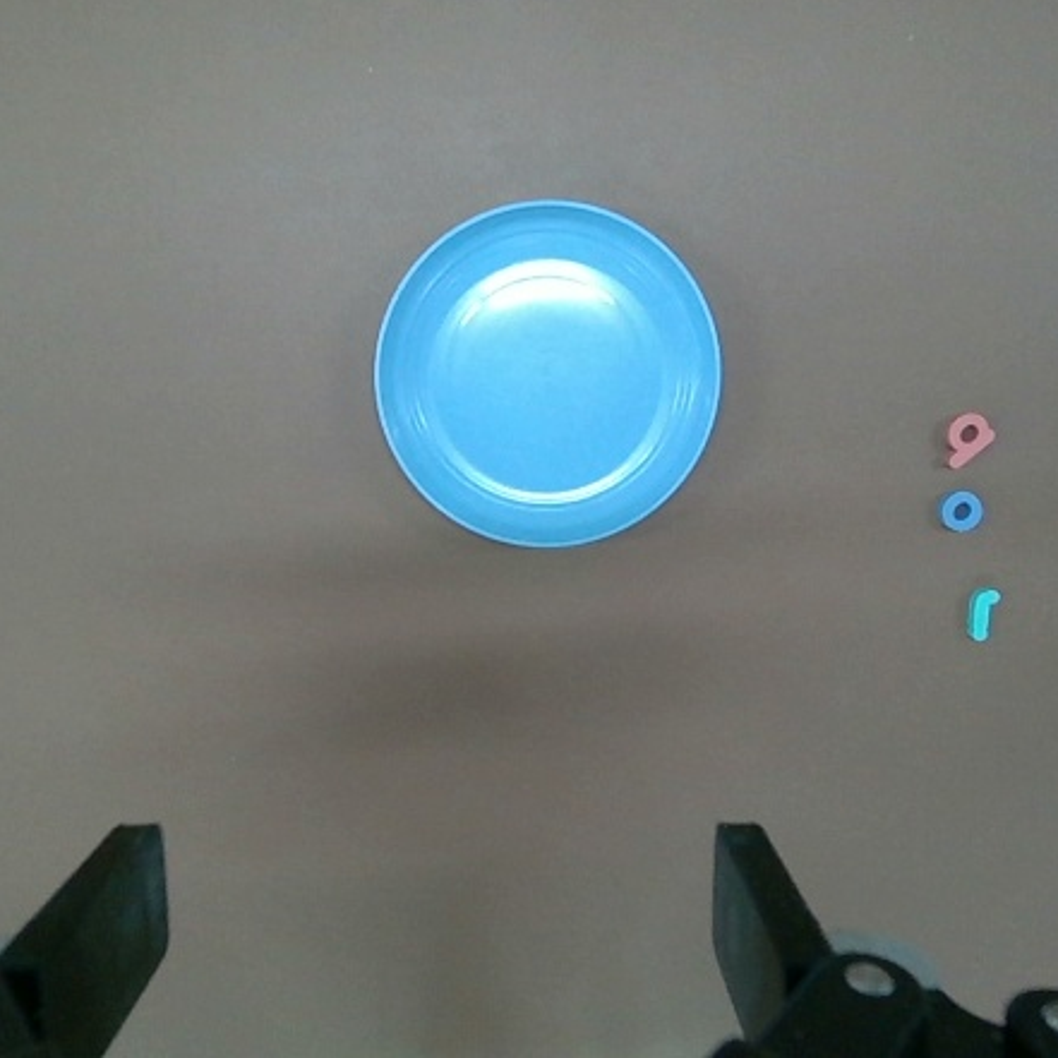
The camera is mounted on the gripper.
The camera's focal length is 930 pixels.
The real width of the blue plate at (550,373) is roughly 0.197 meters.
